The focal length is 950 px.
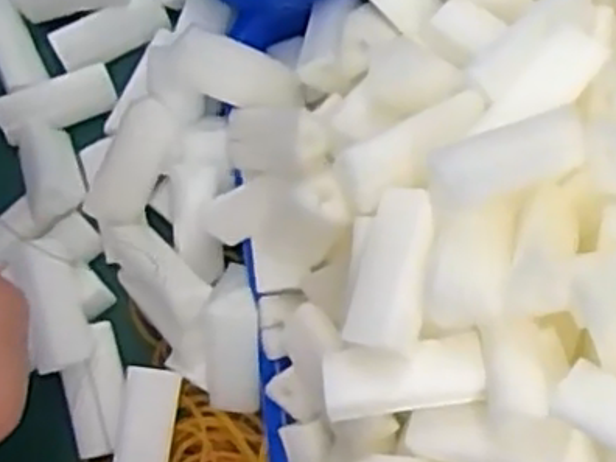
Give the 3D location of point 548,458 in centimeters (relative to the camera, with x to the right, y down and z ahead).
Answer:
(6.4, 6.1, 25.5)

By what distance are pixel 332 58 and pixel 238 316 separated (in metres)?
0.090

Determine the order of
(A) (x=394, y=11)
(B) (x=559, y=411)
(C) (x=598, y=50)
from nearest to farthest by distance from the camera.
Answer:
1. (B) (x=559, y=411)
2. (C) (x=598, y=50)
3. (A) (x=394, y=11)

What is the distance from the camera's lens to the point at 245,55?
1.051ft

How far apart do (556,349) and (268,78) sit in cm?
13.0

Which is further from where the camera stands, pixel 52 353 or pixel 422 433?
pixel 52 353

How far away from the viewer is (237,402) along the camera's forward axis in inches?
13.18

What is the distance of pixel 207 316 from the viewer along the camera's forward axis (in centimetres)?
31.5

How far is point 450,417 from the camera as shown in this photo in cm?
27.3

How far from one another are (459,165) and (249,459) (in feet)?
0.476

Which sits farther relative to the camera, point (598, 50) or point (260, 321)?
point (260, 321)

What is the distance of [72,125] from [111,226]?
0.055 m

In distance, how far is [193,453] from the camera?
0.342 m

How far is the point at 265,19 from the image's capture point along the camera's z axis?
1.171 ft

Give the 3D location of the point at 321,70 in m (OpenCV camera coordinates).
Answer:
(0.004, -0.053, 0.313)

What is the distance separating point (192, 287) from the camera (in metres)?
0.318

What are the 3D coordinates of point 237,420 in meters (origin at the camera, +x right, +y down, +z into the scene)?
(-0.025, 0.068, 0.342)

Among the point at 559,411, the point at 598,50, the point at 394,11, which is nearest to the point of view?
the point at 559,411

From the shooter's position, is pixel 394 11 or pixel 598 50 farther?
pixel 394 11

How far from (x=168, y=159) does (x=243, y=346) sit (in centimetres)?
7.1

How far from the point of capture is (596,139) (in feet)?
0.855

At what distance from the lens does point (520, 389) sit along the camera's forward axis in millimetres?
251
